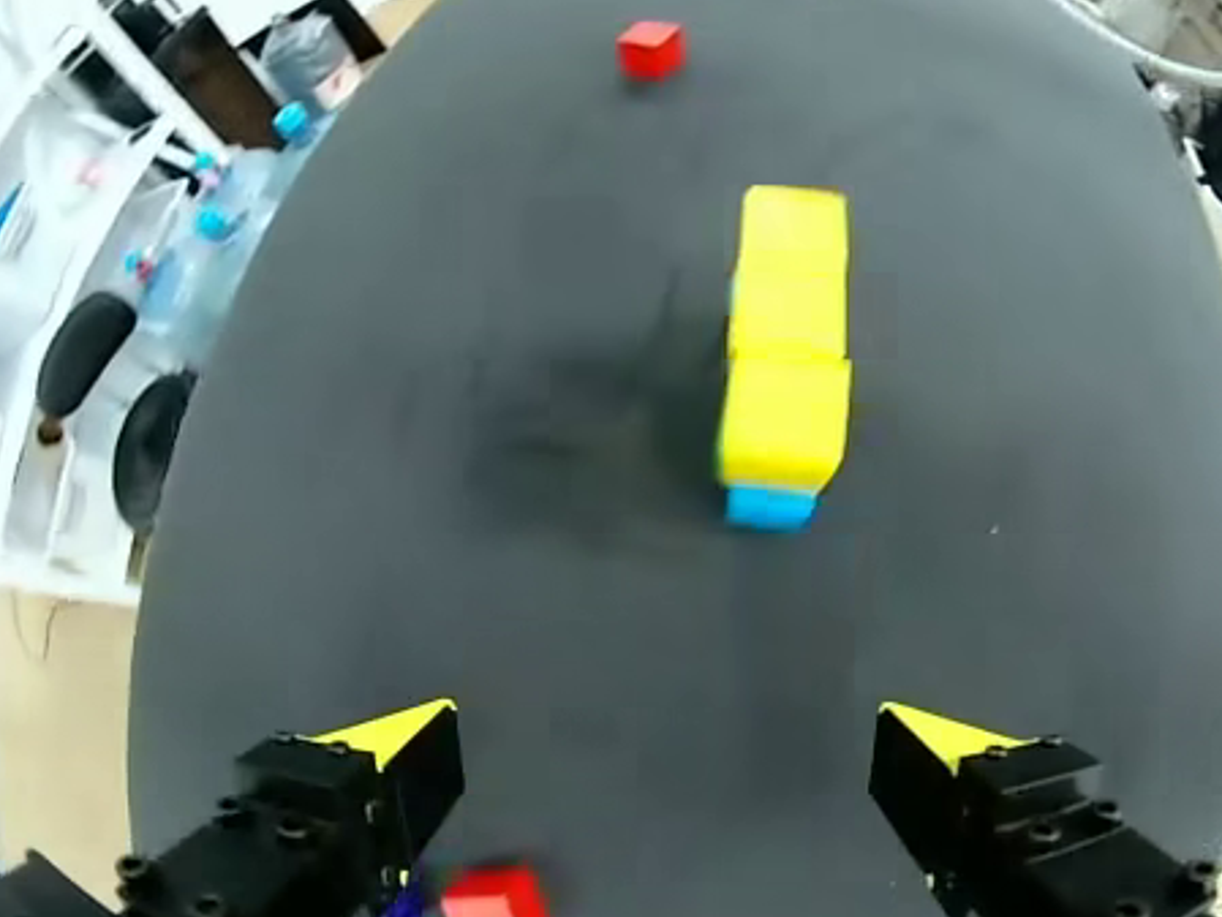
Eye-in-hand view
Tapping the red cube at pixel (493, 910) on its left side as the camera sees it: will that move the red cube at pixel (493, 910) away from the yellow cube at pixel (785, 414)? no
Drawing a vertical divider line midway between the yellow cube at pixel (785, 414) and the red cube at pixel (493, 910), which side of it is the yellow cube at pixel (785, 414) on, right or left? right
